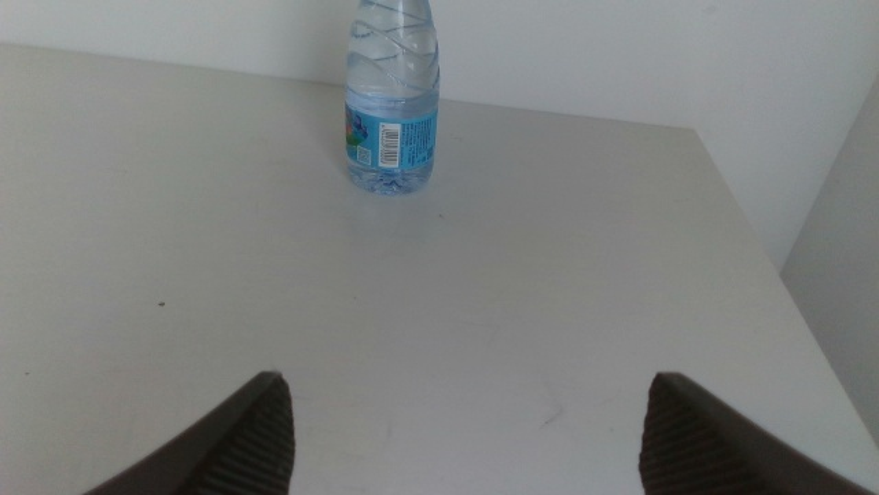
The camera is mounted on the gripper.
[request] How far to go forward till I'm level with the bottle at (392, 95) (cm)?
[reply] 31.1 cm
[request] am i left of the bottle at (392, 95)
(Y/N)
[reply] N
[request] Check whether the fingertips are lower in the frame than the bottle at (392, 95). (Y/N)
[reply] Y
